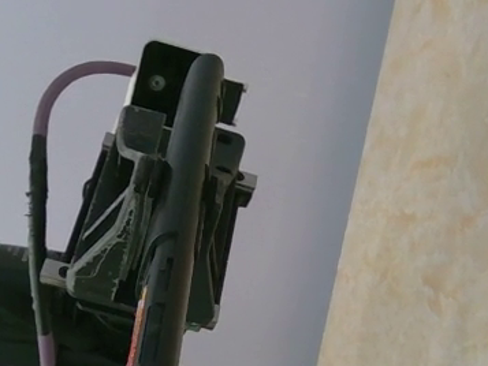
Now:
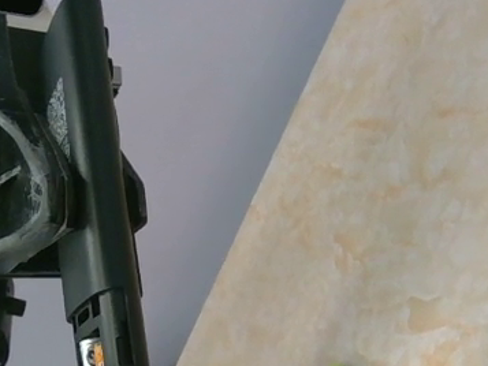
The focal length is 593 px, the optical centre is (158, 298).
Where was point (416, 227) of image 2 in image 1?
out of view
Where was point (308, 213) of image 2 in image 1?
[392, 263]
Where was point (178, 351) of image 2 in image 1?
out of view
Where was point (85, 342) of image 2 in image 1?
moved
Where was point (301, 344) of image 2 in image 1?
out of view
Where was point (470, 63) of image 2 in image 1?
out of view
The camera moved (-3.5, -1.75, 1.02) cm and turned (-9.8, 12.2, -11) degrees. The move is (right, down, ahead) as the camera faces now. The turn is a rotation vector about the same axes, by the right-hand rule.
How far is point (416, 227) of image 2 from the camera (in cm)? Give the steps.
Match in image 1: out of view, so can't triangulate
Depth ≈ 45.8 cm
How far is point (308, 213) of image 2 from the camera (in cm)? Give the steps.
Match in image 1: (392, 263)
Lens distortion: small
With the camera's turn undone = (392, 263) rotated by (9.8, -12.2, 11) degrees = (271, 197)
Disparity in x = 271 - 308 = -37 px
Pixels from centre = 271 - 158 = 113 px
Depth = (focal length · move right - pixels from centre · move ahead) / disparity = (593 · (-3.5) - 113 · 1.02) / (-37) = (-2075.5 - 115.26) / (-37) = -2190.76 / (-37) = 59.2 cm
